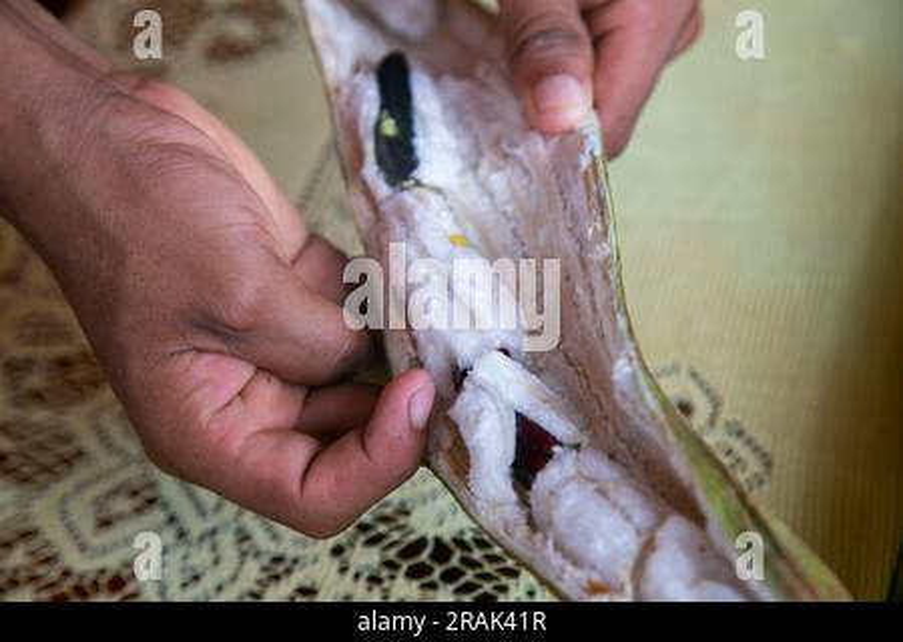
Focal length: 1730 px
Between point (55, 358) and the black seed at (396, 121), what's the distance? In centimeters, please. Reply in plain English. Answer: The segment joining point (55, 358) and the black seed at (396, 121) has a length of 10.9 centimeters.
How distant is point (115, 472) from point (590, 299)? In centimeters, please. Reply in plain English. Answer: distance from point (590, 299) to point (115, 472) is roughly 13.5 centimeters
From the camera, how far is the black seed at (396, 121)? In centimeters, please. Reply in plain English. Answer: Measured from the camera, the black seed at (396, 121) is 39.2 centimeters away.
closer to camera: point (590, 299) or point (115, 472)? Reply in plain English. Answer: Between point (590, 299) and point (115, 472), the lens is nearest to point (590, 299).
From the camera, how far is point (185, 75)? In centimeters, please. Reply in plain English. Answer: From where the picture was taken, point (185, 75) is about 52.1 centimeters away.
